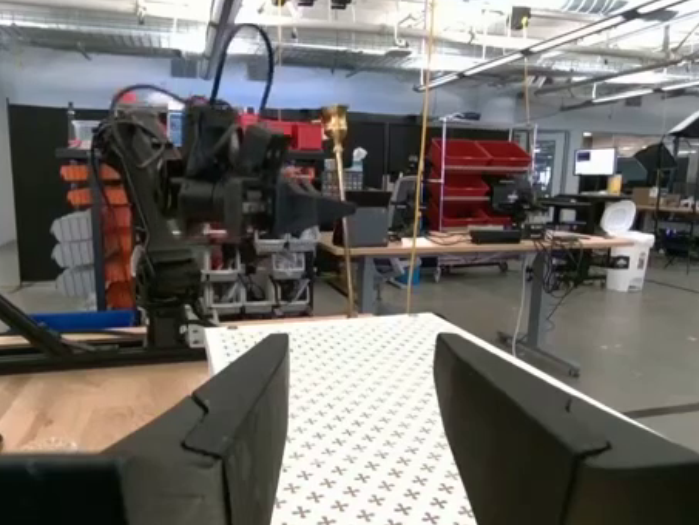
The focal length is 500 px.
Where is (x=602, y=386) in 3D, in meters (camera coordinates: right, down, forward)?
(1.320, 0.652, 2.707)

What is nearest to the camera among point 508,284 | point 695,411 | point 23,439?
point 23,439

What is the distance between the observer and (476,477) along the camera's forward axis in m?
0.086

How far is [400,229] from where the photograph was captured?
9.195 feet

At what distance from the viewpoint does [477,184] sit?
509.3cm

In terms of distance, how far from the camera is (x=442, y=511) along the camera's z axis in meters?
0.196

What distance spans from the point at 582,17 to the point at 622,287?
2.670 m

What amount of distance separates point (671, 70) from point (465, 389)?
22.371 ft

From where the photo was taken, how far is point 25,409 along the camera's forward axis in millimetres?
534

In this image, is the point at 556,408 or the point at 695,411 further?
the point at 695,411

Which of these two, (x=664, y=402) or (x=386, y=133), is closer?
(x=664, y=402)

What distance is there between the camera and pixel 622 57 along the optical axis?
544.1 cm

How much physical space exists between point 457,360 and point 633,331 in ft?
13.440

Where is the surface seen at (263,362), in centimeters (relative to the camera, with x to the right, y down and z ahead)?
(-1.6, 1.8, 8.8)

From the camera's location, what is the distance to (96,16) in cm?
417.6

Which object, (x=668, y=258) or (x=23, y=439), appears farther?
(x=668, y=258)

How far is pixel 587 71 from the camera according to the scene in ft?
17.984

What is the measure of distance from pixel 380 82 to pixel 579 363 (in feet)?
11.475

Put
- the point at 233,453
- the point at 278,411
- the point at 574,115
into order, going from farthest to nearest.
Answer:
the point at 574,115 > the point at 278,411 > the point at 233,453

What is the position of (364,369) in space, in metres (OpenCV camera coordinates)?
(0.010, 0.073, 0.340)

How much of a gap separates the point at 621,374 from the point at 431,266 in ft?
7.574

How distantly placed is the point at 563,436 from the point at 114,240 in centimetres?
263.3

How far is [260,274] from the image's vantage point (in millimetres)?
2394
